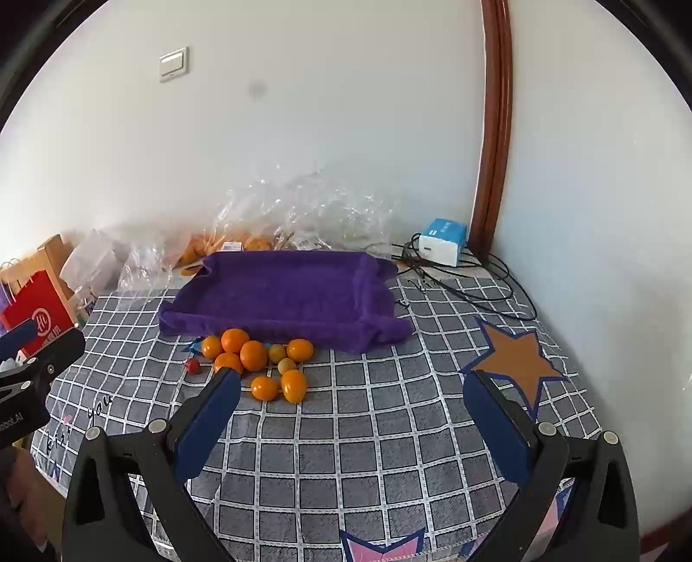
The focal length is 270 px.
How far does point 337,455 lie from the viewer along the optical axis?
24.2 centimetres

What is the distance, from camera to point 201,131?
1.595 ft

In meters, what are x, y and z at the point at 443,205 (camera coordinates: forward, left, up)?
(0.656, -0.246, 0.236)

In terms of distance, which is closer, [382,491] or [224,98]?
[382,491]

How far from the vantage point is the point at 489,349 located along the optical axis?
0.355 meters

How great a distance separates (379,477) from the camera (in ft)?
0.733

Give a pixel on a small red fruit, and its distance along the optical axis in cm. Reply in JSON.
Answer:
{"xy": [192, 365], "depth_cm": 31.0}

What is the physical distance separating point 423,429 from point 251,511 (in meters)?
0.203

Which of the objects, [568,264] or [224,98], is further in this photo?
[224,98]

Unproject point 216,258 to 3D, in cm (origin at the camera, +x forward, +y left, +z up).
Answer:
(51.1, 28.6, 7.6)

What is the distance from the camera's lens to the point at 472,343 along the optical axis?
0.367 metres

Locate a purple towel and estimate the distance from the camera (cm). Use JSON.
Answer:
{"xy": [281, 294], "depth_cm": 45.7}

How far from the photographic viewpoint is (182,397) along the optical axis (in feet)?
0.908

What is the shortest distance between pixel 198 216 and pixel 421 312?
23.76 inches

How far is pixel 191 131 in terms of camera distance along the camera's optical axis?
0.481 metres

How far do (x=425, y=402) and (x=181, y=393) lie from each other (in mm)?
311

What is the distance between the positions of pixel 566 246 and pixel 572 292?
0.088 meters

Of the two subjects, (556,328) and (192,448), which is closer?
(192,448)

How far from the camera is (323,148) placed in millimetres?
555
